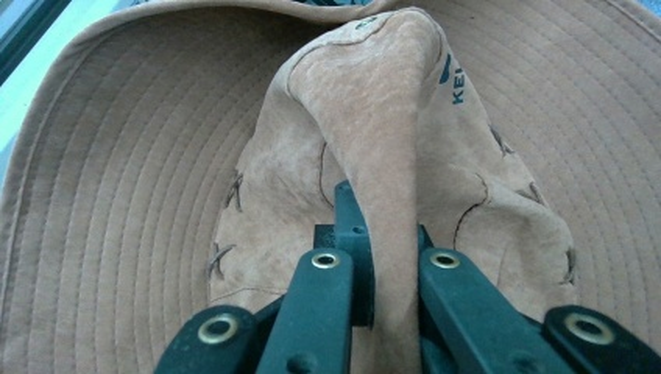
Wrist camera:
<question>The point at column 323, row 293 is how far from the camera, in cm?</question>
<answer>Roughly 6.8cm.</answer>
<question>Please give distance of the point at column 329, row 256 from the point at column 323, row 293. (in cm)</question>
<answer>Estimated: 1.4cm.</answer>
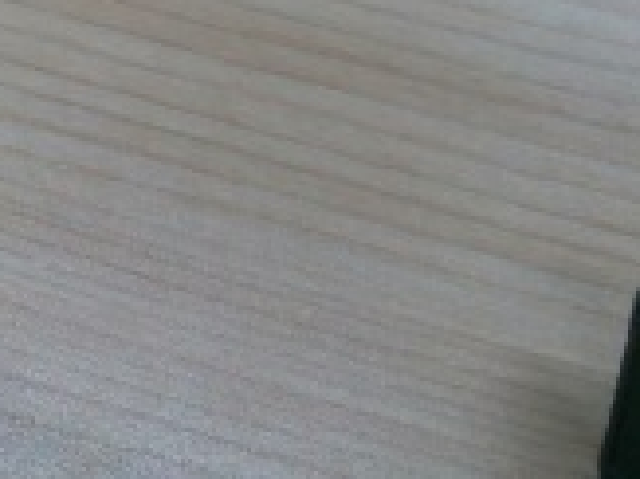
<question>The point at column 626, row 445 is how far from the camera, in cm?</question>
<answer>Roughly 9.6cm.</answer>
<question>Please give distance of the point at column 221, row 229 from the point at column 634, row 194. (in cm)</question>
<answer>Estimated: 6.6cm.</answer>
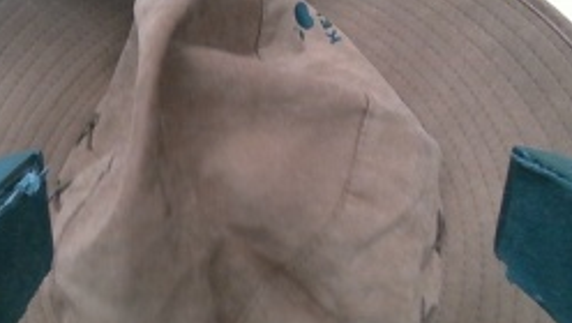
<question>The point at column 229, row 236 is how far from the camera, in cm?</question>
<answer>Roughly 17.2cm.</answer>
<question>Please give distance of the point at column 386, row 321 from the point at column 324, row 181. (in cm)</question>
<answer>Estimated: 5.1cm.</answer>
